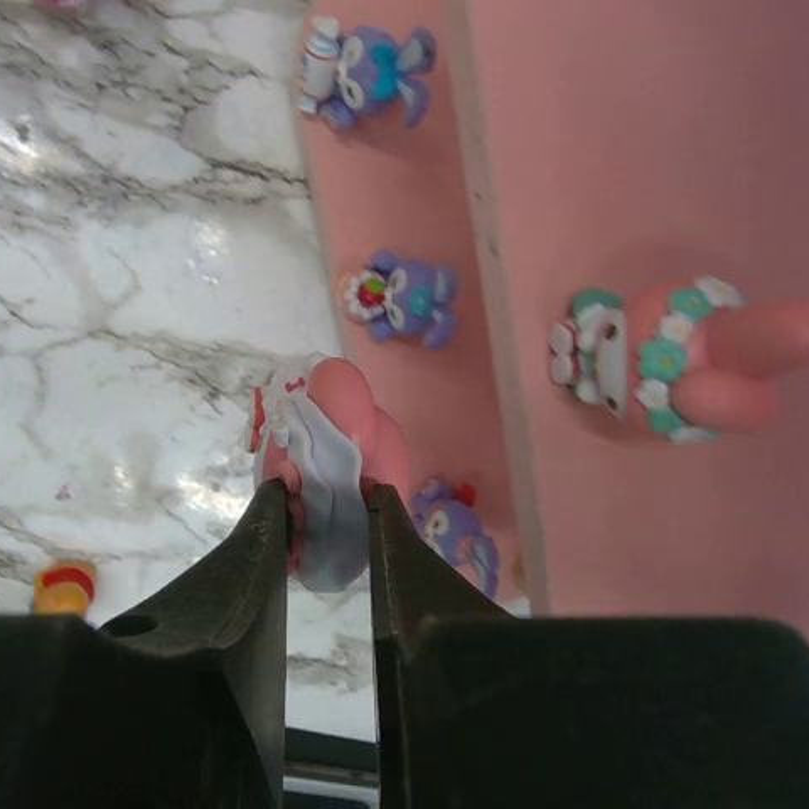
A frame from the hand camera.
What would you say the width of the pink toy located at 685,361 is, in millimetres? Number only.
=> 41
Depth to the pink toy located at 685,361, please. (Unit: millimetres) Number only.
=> 161
